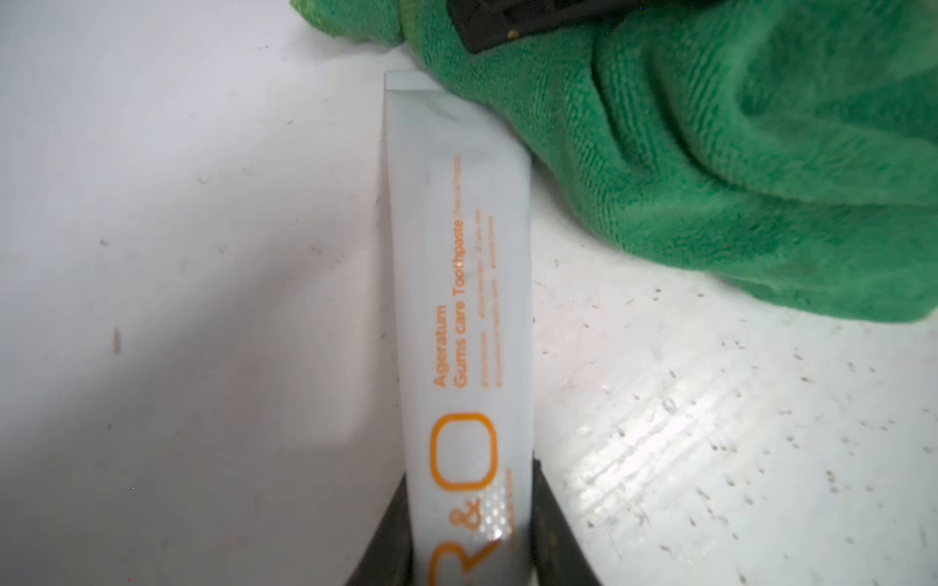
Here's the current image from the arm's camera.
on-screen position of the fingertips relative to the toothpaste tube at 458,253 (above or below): below
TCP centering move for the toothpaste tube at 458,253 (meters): left: 0.002 and up: 0.058
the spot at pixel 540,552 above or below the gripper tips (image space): below
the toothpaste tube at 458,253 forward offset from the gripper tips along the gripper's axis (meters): 0.016
